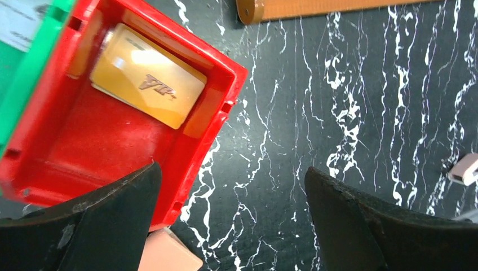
If the gripper moved a little to the left in this view, would it get closer to the gold card at (x=140, y=74)?
Answer: yes
Would the part of the red bin at (x=85, y=139) be in the half of this photo touching the neighbouring image if the neighbour went on the left?
Answer: yes
